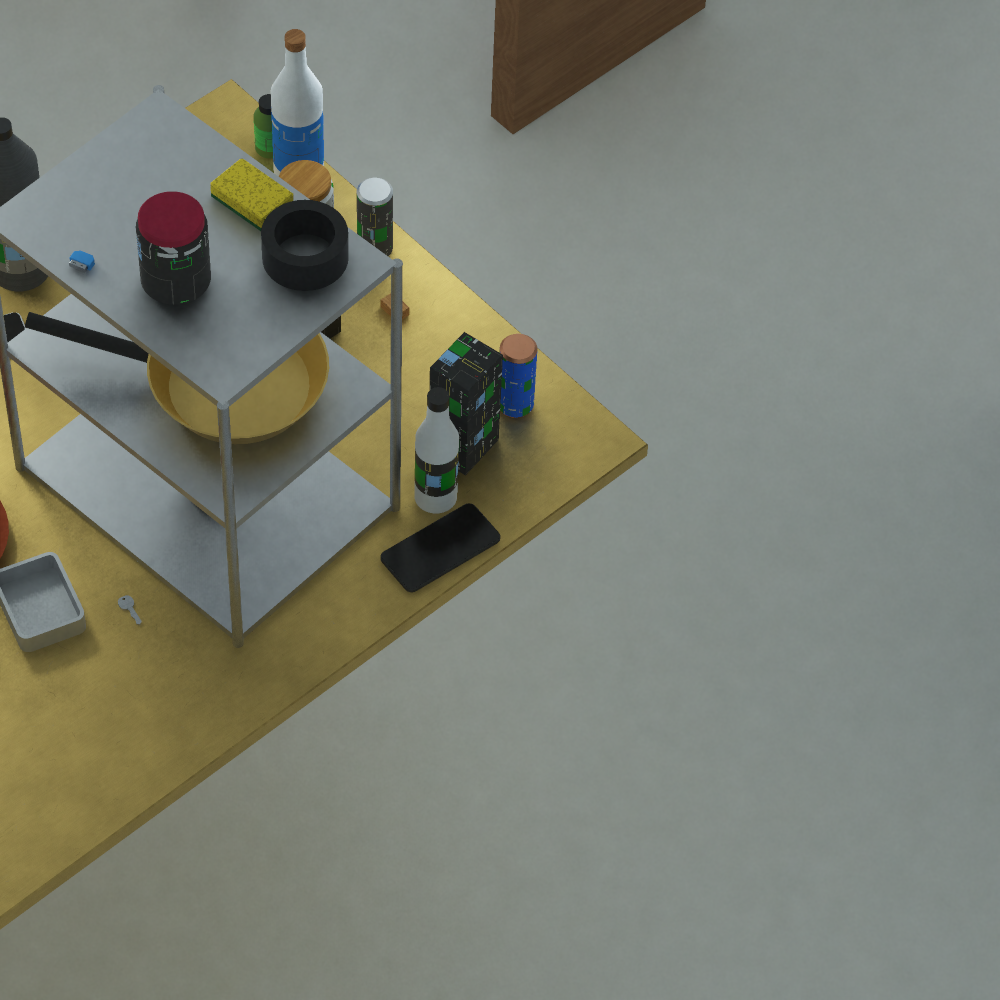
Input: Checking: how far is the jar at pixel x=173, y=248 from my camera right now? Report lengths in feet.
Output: 13.0
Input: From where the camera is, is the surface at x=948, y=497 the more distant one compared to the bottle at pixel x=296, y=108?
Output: Yes.
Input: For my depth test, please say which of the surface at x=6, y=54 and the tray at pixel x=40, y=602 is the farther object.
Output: surface at x=6, y=54
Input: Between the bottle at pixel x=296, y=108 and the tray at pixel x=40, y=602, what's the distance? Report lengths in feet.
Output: 2.7
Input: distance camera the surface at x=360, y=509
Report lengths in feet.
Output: 14.8
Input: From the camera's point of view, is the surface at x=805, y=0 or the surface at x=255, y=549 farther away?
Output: surface at x=805, y=0
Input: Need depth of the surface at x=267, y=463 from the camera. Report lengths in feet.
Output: 13.9
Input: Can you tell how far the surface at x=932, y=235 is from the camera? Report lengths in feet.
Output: 19.8
